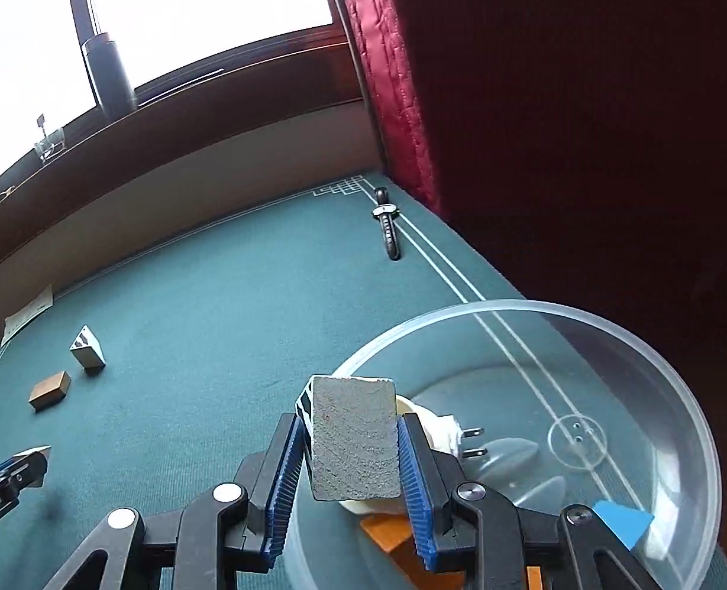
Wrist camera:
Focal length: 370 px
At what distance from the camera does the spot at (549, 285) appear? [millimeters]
512 mm
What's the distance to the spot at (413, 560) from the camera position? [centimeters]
11.9 cm
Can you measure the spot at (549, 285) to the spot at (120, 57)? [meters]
0.843 m
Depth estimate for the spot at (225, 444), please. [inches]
8.5 in
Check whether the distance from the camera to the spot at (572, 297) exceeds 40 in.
no
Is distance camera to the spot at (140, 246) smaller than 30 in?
yes
